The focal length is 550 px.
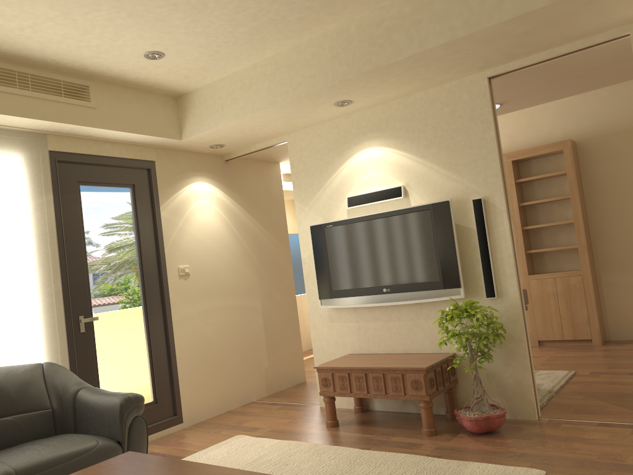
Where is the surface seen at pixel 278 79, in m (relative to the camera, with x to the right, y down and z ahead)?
(-0.30, -1.24, 4.30)

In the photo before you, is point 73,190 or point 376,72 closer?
point 376,72

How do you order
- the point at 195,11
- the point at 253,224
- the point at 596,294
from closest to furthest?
the point at 195,11 < the point at 253,224 < the point at 596,294

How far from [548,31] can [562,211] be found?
3839mm

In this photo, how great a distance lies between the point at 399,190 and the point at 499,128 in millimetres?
3431

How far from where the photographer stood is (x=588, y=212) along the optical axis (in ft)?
21.9

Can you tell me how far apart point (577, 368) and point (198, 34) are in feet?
15.1

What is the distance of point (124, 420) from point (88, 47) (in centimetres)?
252

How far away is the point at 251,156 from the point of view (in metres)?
6.02

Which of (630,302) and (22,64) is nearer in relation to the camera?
(22,64)

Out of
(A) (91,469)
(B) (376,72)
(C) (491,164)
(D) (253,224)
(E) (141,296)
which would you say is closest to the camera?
(A) (91,469)

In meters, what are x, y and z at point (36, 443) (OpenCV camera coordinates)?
(-1.65, 1.22, 3.23)

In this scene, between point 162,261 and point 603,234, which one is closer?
point 162,261

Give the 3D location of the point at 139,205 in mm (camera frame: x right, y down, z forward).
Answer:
(-1596, -287, 4940)

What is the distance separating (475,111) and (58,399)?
3.62 meters

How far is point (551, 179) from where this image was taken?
6.92 metres

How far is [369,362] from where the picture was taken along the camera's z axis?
14.3 feet

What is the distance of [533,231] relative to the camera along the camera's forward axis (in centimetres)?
706

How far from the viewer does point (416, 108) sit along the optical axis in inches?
176

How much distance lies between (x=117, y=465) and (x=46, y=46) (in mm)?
2772

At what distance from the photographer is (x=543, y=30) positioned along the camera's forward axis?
11.4 ft

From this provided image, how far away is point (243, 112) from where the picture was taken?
4537 millimetres

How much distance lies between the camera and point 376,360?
14.5 feet
